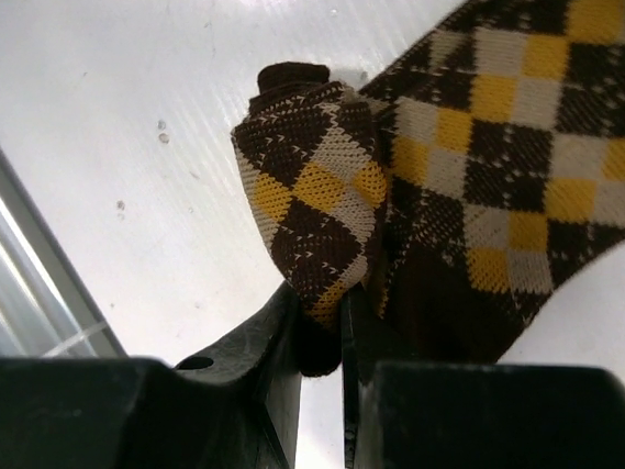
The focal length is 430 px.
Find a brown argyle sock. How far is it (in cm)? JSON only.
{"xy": [514, 146], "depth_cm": 12.7}
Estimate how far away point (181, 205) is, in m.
0.177
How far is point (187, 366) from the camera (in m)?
0.072
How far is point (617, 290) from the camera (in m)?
0.138
